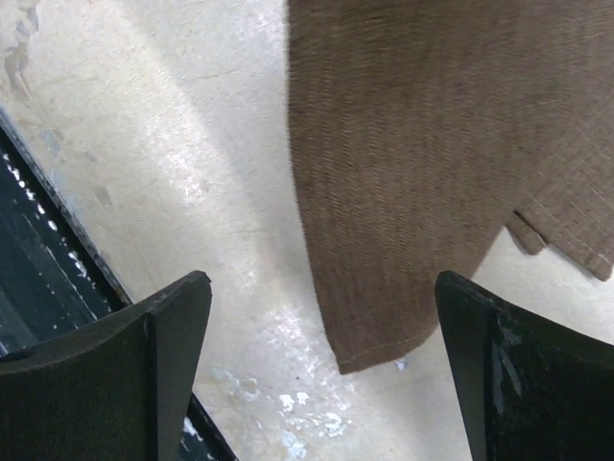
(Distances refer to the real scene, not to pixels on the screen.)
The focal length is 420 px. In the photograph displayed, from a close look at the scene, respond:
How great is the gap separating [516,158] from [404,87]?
58 mm

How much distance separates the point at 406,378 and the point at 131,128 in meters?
0.17

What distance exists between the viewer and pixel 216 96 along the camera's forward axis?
7.54 inches

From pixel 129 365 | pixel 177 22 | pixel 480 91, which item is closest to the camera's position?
pixel 129 365

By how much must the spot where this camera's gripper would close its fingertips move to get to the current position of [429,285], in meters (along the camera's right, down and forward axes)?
(0.049, 0.007, 0.033)

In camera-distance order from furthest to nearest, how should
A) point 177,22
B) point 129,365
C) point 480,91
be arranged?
point 177,22
point 480,91
point 129,365

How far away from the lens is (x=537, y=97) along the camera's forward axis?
0.17 meters

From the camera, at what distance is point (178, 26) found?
190 mm

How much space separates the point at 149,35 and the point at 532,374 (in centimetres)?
20.0

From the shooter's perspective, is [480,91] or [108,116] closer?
[480,91]

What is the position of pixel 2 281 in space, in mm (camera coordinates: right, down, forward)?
(-149, 25, 209)

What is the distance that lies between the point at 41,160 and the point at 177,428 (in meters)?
0.15

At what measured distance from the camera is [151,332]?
0.10m

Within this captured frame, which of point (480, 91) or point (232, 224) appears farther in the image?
point (232, 224)

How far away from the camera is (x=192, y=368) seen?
0.428 feet

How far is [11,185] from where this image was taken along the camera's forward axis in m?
0.21

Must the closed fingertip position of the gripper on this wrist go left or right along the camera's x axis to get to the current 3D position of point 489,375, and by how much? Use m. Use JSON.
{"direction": "right", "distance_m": 0.039}

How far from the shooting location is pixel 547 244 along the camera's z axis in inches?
7.07

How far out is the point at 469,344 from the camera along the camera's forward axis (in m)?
0.11

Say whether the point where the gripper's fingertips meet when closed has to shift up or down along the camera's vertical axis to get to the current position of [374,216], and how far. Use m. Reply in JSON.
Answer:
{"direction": "up", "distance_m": 0.024}

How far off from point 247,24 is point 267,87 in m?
0.03

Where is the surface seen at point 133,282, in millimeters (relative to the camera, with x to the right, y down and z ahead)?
(-84, 26, 206)

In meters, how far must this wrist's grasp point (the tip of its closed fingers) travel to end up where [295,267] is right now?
0.05

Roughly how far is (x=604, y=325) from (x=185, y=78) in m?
0.22

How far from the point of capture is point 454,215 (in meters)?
0.18

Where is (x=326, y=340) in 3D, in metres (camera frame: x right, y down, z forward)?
(0.010, 0.052, 0.198)

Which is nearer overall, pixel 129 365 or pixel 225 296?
pixel 129 365
